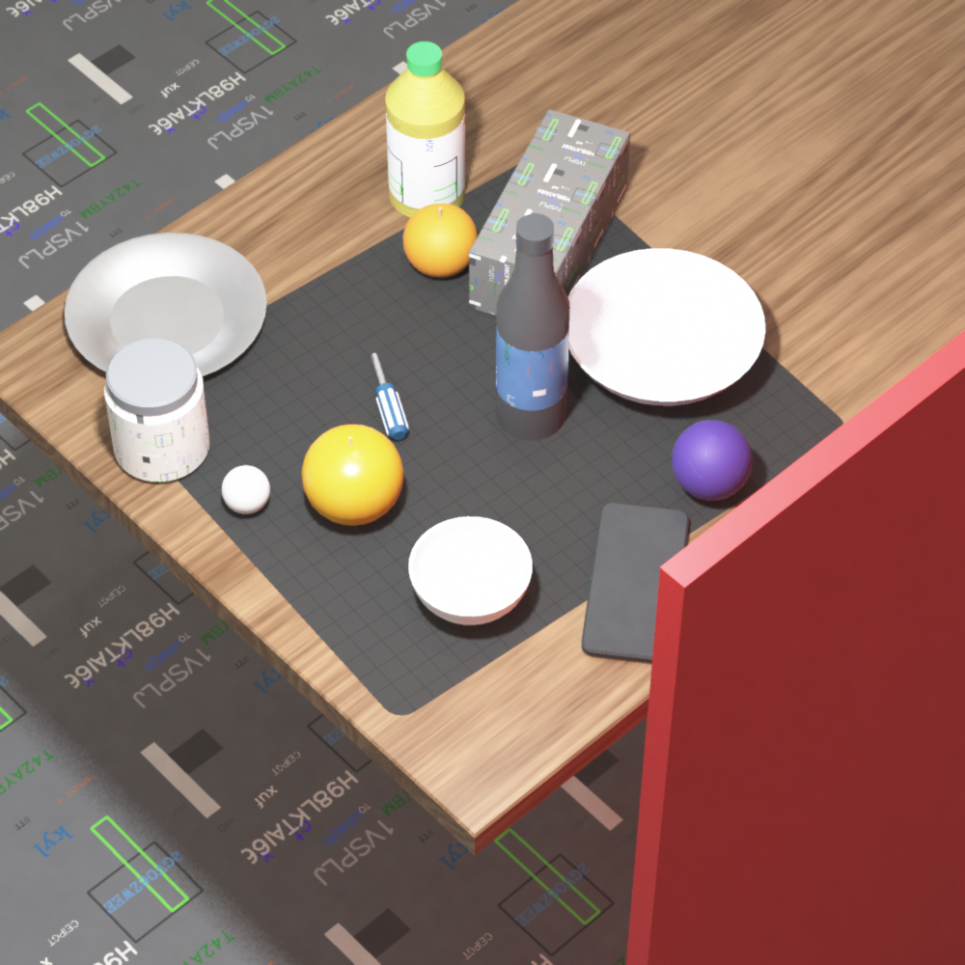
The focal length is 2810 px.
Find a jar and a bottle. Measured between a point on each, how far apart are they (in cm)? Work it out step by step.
Jar: pixel (156, 410), depth: about 227.7 cm
Bottle: pixel (532, 338), depth: about 227.6 cm
Offset in the image plane: about 31.0 cm
Depth offset = 227.7 - 227.6 = 0.1 cm
Distance = sqrt(offset in the image plane^2 + depth offset^2) = sqrt(31.0^2 + 0.1^2) = 31.0 cm
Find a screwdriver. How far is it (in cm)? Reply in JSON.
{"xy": [389, 404], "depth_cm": 238.1}
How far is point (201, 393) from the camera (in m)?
2.31
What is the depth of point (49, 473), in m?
3.22
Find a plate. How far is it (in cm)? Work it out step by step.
Pixel: (167, 299)
Opposite edges: (67, 298), (266, 308)
Span in pixels = sqrt((266 - 67)^2 + (308 - 298)^2) = 199 px
Actual span: about 17.4 cm
Distance = focal length * actual span / span in pixels = 2810 * 17.4 / 199 = 245.7 cm
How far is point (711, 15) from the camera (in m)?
2.71
